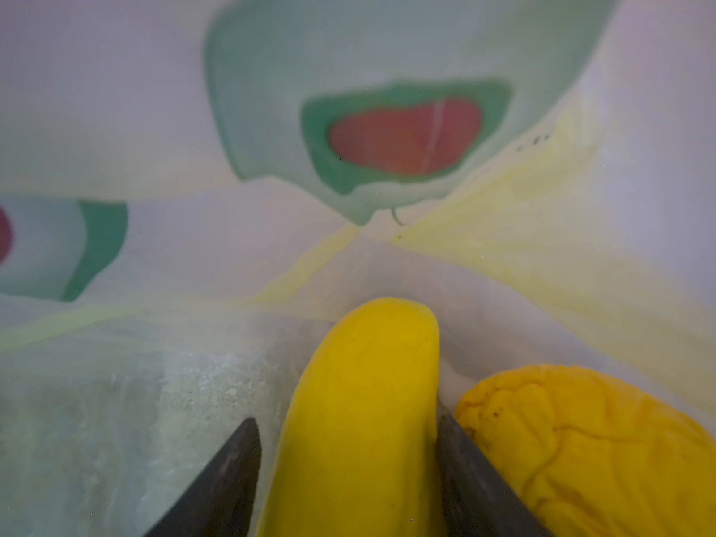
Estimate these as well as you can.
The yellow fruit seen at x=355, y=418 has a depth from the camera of 8.8 cm.
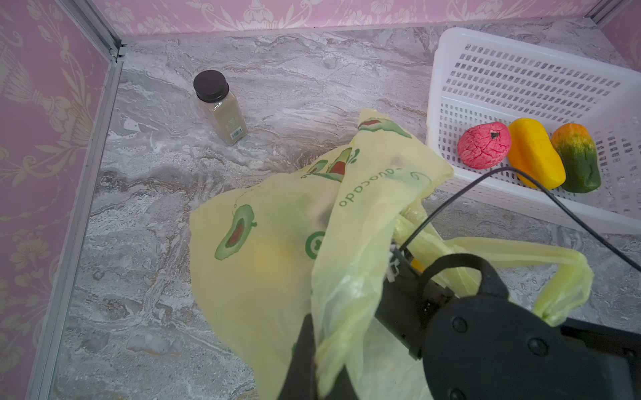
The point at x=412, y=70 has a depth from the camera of 47.4 cm.
